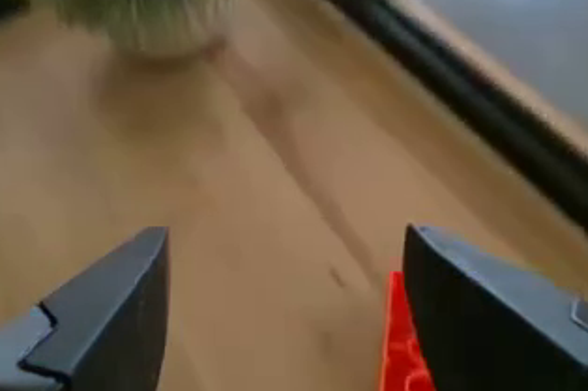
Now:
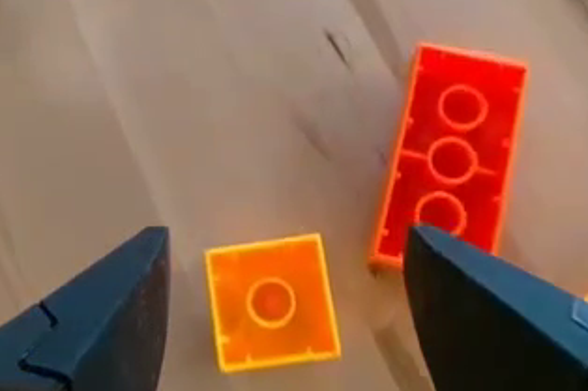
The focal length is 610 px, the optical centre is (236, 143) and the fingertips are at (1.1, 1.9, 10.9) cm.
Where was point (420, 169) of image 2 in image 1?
[403, 355]
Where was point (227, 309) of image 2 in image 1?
out of view
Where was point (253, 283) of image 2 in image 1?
out of view
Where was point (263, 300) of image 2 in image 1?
out of view
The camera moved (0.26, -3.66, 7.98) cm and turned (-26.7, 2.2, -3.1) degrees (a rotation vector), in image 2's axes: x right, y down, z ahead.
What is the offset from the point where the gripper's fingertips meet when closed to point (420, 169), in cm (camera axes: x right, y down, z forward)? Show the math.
In image 1: (403, 355)
Lens distortion: small
With the camera's turn undone = (403, 355) rotated by (26.7, -2.2, 3.1) degrees = (367, 69)
Shift in y = 69 - 169 = -100 px
Pixels from centre = 69 - 143 = -74 px
Depth = (focal length × move down - pixels from centre × move ahead) / shift = (610 × (-3.66) - (-74) × 7.98) / (-100) = (-2232.6 - (-590.52)) / (-100) = -1642.08 / (-100) = 16.4 cm
Right of the camera = (x - centre x) × depth / focal length = (420 - 236) × 16.4 / 610 = 4.9 cm
Down from the camera = (y - centre y) × depth / focal length = (169 - 143) × 16.4 / 610 = 0.7 cm
Offset = (right, down, depth) - fingertips = (4.9, 0.7, 16.4) - (1.1, 1.9, 10.9) = (3.8, -1.2, 5.5) cm
Would closing now pinch that exact spot? no
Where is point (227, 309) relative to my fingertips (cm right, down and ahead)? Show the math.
In image 1: out of view, so can't triangulate
Depth by eye ≈ 16.4 cm
Right of the camera = (x - centre x) × depth / focal length = (227 - 236) × 16.4 / 610 = -0.2 cm
Down from the camera = (y - centre y) × depth / focal length = (309 - 143) × 16.4 / 610 = 4.5 cm
Offset = (right, down, depth) - fingertips = (-0.2, 4.5, 16.4) - (1.1, 1.9, 10.9) = (-1.3, 2.6, 5.5) cm
Would closing now pinch that exact spot? no
